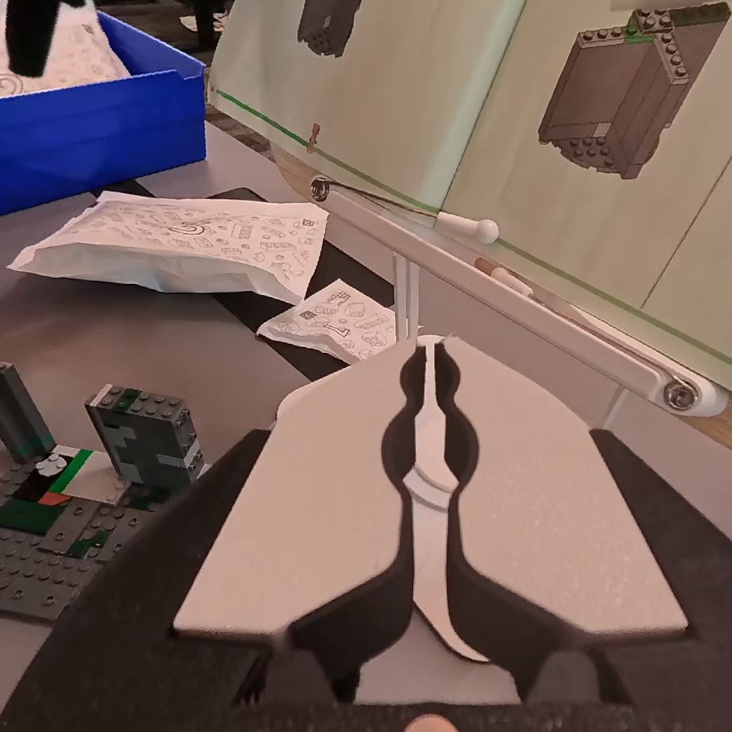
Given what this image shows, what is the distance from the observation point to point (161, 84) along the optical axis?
1.871ft

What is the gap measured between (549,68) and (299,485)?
7.71 inches

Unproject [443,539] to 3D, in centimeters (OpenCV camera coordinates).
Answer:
(4.8, 10.6, 31.6)

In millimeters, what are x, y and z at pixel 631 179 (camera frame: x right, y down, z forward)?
(101, -70, 190)

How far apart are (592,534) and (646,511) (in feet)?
0.034

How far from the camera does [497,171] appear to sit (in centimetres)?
22.0

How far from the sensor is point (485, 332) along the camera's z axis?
46.4 cm

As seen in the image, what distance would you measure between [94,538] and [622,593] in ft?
1.023

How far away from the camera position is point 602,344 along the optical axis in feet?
0.626

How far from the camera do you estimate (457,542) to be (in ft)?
0.239

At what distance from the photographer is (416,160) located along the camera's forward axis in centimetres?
23.1

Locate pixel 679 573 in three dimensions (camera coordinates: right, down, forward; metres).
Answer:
(0.042, 0.028, 0.065)

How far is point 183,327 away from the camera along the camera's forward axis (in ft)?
1.468

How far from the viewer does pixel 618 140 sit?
190 mm

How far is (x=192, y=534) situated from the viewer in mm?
79
